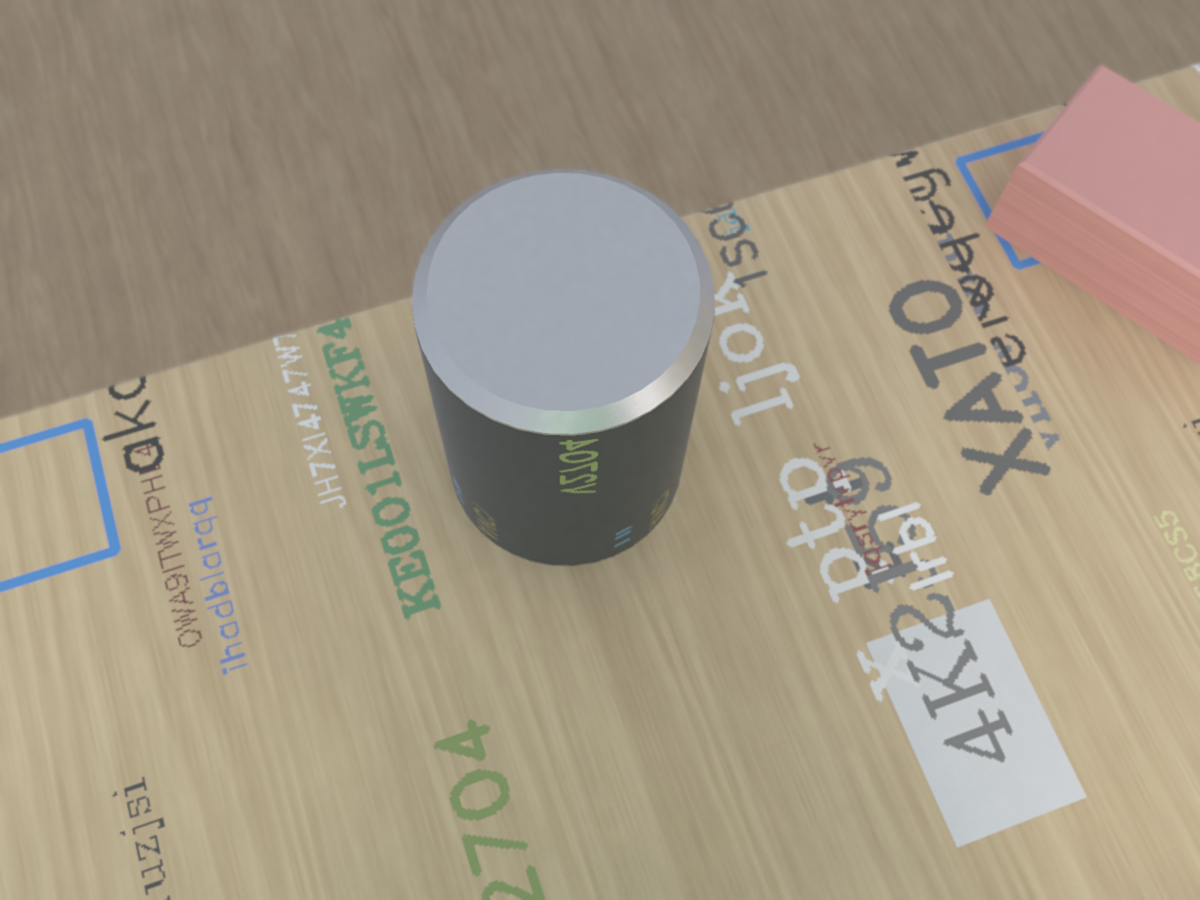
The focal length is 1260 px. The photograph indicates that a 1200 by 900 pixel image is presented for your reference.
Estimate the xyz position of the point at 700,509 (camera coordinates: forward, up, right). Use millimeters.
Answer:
(401, -19, 32)

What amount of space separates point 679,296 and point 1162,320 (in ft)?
0.665

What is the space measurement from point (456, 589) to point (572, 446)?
4.14 inches

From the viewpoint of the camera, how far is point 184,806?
0.362m

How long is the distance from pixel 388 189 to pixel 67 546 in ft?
3.533

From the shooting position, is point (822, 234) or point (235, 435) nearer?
point (235, 435)

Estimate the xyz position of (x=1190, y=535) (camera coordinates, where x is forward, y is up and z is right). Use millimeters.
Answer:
(401, -27, 187)

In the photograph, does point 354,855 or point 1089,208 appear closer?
point 354,855

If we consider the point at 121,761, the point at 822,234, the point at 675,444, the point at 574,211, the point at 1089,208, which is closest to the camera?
the point at 574,211

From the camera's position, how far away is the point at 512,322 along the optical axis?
30.1cm

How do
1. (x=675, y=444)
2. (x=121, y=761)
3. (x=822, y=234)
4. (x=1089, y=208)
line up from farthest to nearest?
(x=822, y=234) → (x=1089, y=208) → (x=121, y=761) → (x=675, y=444)

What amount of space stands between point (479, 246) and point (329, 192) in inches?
45.79

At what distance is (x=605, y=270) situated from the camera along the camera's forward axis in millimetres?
307

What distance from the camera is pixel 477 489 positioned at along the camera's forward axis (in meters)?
0.353

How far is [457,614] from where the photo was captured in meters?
0.386

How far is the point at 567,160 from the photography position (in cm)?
143.7

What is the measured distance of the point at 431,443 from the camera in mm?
408

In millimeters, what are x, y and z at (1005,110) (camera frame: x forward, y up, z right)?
(1476, 397, 474)

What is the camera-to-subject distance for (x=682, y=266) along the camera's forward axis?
0.308m

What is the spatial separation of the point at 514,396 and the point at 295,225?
1171mm

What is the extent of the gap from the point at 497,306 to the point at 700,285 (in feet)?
0.162

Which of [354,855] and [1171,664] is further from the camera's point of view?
[1171,664]

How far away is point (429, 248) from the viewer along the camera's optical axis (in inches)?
12.25
